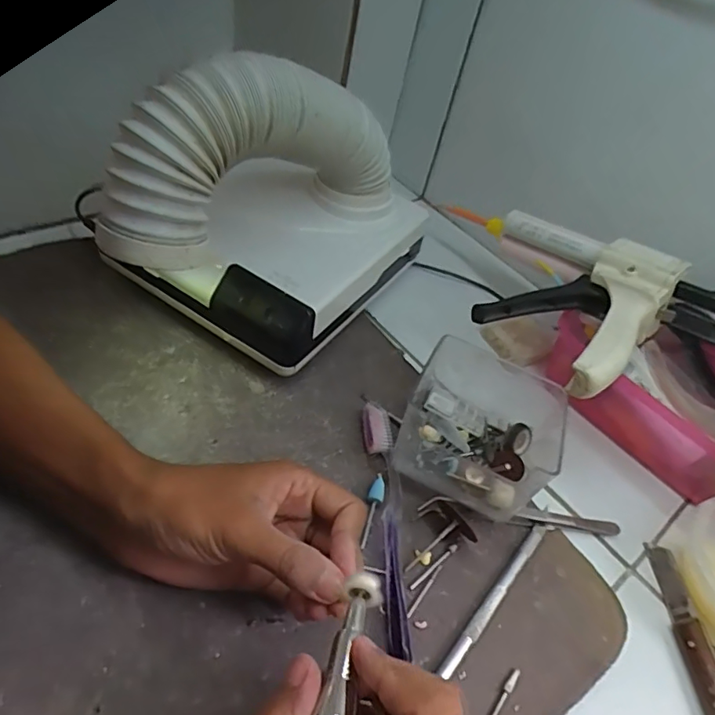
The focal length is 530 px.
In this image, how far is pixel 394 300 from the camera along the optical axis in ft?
1.591

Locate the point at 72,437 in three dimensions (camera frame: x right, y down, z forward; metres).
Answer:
(-0.154, 0.043, 0.287)

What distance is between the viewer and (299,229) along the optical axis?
41.8cm

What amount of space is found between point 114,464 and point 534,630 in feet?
0.839

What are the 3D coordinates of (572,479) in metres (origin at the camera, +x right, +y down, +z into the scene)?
(0.155, 0.088, 0.385)

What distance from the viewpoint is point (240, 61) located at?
1.086 ft

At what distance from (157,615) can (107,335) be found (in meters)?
0.210

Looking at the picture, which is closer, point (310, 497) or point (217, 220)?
point (310, 497)

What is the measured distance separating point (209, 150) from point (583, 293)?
0.279m

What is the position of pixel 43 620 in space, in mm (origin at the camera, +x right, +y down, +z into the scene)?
(-160, 134, 272)

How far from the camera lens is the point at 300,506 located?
0.293 metres

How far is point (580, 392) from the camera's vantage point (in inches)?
13.41

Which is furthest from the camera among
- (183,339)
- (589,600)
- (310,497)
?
(183,339)

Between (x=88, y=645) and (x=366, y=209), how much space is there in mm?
340

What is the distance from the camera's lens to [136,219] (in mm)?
298

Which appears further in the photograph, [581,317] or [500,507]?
[581,317]

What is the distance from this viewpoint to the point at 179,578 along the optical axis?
0.917 ft

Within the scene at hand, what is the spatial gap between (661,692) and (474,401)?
0.668 feet

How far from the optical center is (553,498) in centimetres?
37.5

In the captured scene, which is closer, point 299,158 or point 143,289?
point 299,158

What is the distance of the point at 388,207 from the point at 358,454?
202 millimetres

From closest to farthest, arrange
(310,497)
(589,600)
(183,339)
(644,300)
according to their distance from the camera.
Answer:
(310,497) → (589,600) → (644,300) → (183,339)

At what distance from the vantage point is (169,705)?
25.8cm
